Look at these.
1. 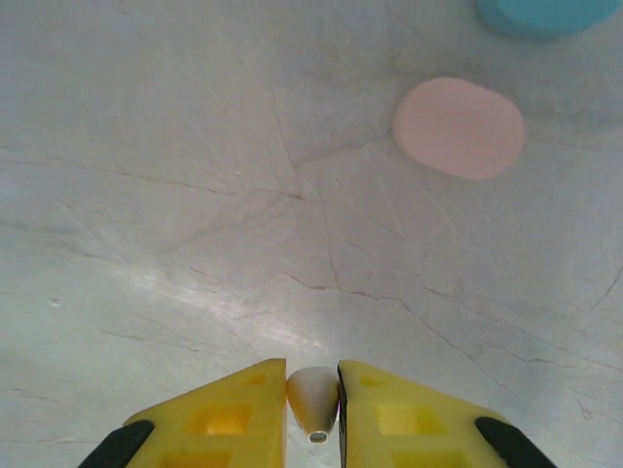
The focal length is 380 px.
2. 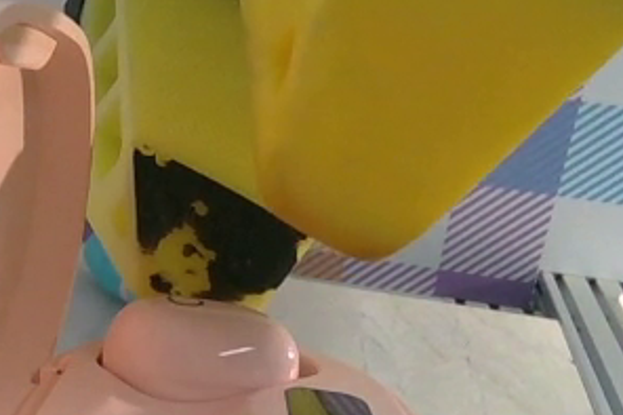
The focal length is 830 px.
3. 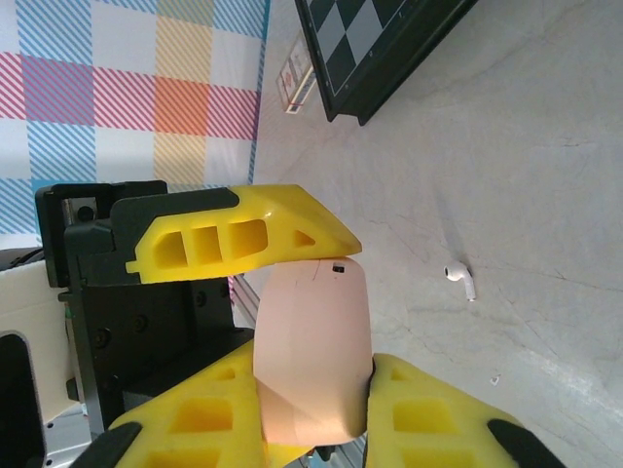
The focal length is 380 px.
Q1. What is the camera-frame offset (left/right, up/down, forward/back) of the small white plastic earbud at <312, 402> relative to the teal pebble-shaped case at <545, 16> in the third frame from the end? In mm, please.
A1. Left: 102 mm / down: 132 mm / back: 77 mm

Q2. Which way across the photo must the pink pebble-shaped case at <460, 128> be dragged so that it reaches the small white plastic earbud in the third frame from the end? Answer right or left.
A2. Left

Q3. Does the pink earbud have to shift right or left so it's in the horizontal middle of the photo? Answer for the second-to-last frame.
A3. Right

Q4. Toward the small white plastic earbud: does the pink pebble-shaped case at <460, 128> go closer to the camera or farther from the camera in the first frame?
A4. Closer

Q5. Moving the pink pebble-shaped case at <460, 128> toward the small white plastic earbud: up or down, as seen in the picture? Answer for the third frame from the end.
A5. Down

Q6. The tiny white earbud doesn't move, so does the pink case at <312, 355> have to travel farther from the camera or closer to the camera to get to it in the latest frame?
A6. Farther

